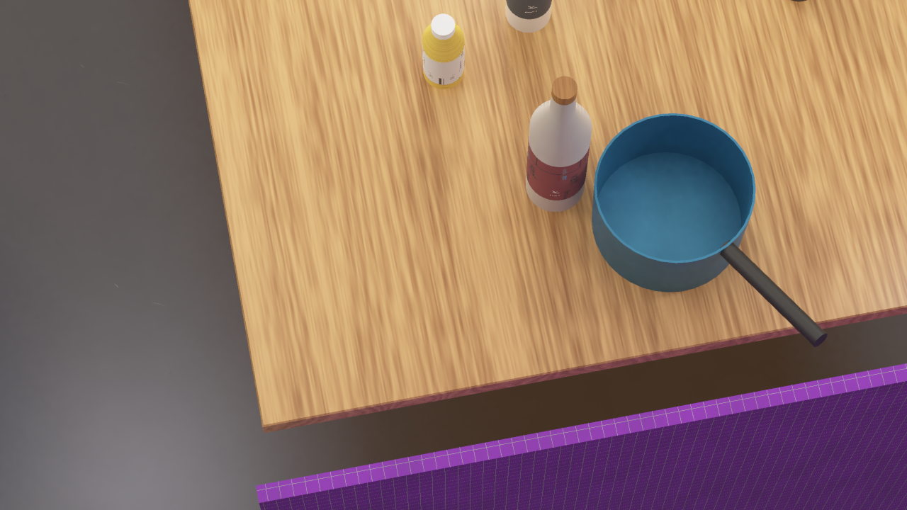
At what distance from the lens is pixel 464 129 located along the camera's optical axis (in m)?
3.157

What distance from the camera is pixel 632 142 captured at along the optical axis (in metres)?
3.085

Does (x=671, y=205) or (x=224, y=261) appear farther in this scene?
(x=224, y=261)

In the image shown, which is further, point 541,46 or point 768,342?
point 768,342

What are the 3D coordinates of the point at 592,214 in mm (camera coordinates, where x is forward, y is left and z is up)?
(3094, -176, 52)

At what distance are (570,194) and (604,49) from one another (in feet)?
0.777

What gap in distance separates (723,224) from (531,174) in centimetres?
26.2

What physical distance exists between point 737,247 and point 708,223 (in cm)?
13.3

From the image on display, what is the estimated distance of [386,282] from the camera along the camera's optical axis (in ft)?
10.117

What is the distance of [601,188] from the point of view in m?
3.124

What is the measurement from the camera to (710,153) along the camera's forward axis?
3.103 meters

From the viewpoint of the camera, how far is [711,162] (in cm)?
312.4

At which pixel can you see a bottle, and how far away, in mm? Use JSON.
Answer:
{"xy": [558, 149], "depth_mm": 2936}

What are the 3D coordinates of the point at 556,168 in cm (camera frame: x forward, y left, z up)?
(298.0, -12.6, 10.6)

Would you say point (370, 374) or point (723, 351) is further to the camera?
point (723, 351)

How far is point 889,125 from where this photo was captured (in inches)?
124.35

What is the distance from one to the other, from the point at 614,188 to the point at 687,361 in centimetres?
64.8

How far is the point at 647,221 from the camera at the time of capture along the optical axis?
310.8 centimetres
